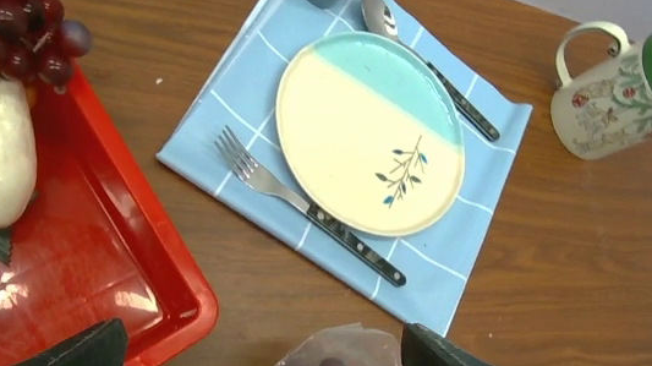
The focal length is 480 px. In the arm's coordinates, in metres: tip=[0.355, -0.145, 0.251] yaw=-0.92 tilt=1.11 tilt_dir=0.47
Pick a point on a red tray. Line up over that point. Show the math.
Red tray: pixel (98, 265)
Going straight down, the gripper lands at: (181, 350)
Error right in the picture ~ -0.054 m
Error up in the picture ~ 0.064 m
Picture right, in the arm's axes = (cos(yaw), sin(yaw)) = (cos(-0.92), sin(-0.92)) = (0.606, -0.796)
Picture up, in the arm's axes = (-sin(yaw), cos(yaw)) = (0.796, 0.606)
Move = error right * picture right + error up * picture up = -0.054 * (0.606, -0.796) + 0.064 * (0.796, 0.606) = (0.018, 0.082) m
Target = tip + move = (0.355, -0.145) + (0.018, 0.082) = (0.373, -0.063) m
Distance to move = sqrt(0.018**2 + 0.082**2) = 0.084 m
Lined up already (within 0.02 m)? 0.084 >= 0.02, so no
